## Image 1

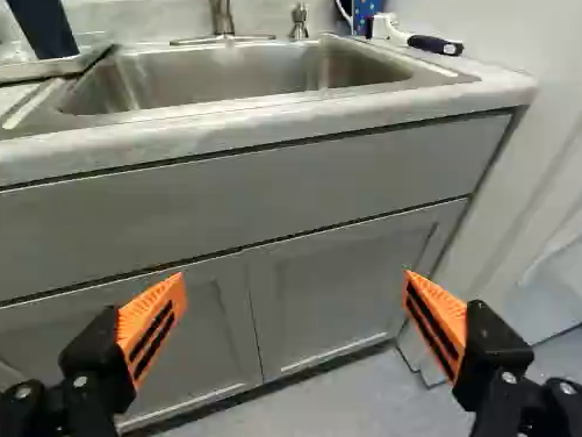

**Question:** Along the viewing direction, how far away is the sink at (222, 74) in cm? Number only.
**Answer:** 68.8

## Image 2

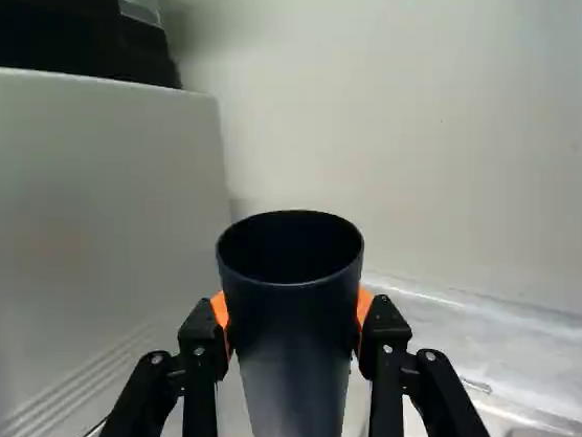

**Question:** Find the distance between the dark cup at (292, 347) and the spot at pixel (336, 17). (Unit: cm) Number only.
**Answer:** 33.3

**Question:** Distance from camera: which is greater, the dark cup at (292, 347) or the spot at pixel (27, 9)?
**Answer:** spot at pixel (27, 9)

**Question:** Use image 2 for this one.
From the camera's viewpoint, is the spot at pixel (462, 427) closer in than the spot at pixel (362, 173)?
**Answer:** Yes

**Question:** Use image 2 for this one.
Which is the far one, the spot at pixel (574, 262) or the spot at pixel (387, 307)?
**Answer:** spot at pixel (574, 262)

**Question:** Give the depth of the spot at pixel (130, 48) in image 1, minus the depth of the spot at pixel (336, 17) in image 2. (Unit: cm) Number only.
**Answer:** 35.1

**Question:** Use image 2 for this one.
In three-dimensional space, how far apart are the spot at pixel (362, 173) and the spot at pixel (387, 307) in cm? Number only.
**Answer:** 22.2

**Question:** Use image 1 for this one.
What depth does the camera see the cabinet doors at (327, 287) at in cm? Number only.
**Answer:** 55.5

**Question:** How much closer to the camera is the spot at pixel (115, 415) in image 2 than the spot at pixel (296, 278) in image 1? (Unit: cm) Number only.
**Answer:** 41.2

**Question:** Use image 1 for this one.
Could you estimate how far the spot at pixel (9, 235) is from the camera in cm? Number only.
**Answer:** 30.5

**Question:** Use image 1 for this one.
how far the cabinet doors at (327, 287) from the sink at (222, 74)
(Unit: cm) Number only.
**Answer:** 56.4

